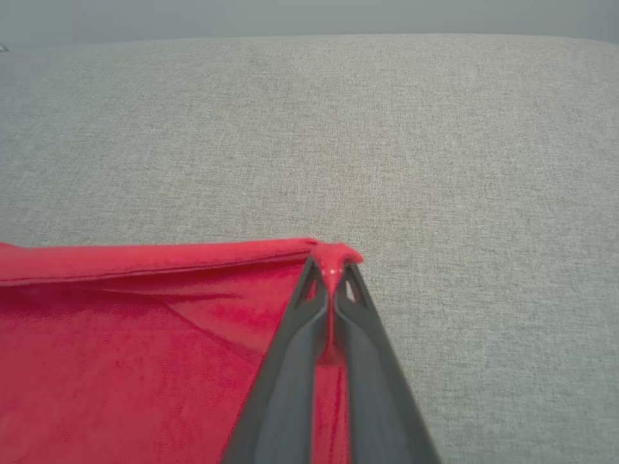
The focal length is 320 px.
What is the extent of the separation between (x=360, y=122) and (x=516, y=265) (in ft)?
0.43

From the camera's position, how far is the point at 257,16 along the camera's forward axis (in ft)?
1.47

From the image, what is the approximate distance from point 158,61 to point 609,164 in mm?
345

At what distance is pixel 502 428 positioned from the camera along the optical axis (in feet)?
0.43

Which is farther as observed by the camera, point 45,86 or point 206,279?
point 45,86

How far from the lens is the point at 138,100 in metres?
0.24

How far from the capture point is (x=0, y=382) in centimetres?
14.6

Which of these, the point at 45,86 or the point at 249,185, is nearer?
the point at 249,185

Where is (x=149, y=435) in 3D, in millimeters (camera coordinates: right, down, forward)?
(-66, 84, 130)

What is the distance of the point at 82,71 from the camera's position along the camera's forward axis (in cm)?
27.8

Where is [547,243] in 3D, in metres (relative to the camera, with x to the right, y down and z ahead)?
(0.127, 0.006, 0.164)

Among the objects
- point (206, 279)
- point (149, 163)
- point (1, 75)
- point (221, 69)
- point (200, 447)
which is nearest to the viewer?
point (200, 447)

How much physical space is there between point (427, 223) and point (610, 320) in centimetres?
9.8

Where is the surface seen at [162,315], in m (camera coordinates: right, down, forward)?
(-0.070, 0.040, 0.152)

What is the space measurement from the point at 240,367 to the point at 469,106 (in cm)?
21.9

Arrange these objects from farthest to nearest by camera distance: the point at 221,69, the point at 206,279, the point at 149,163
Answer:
the point at 221,69 → the point at 149,163 → the point at 206,279

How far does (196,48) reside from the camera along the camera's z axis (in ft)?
0.92

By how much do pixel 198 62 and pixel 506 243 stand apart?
0.878 ft

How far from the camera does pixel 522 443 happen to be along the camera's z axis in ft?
0.42

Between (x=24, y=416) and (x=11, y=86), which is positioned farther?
(x=11, y=86)

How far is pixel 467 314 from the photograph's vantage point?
0.494 feet

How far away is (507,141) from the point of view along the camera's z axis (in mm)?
200

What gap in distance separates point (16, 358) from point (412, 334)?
0.19 meters
